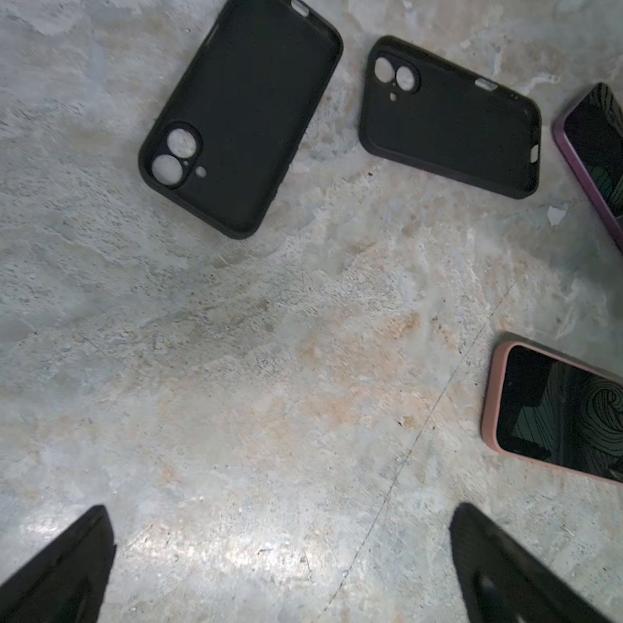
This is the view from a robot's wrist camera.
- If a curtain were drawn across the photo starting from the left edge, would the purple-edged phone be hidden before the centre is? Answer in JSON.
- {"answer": "no"}
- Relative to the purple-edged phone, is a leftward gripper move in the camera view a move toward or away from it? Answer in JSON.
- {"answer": "away from"}
